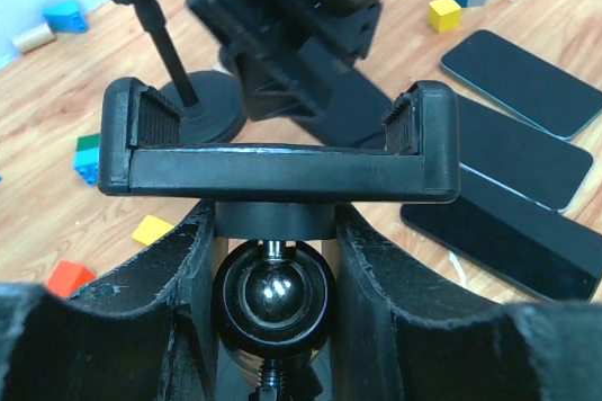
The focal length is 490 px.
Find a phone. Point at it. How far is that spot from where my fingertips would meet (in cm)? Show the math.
Where the fingertips would meet: pixel (277, 195), depth ≈ 14.9 cm
Phone: pixel (556, 103), depth ≈ 44.3 cm
Ahead = object depth − fingertip depth = 44.3 − 14.9 = 29.4 cm
Right of the fingertips ≈ 25.2 cm
Down from the fingertips ≈ -5.0 cm
Straight-line distance = √(ahead² + right² + down²) = √(29.4² + 25.2² + (-5.0)²) = 39.0 cm
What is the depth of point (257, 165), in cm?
9.4
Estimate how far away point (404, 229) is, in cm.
40.0
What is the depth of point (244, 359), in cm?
9.8
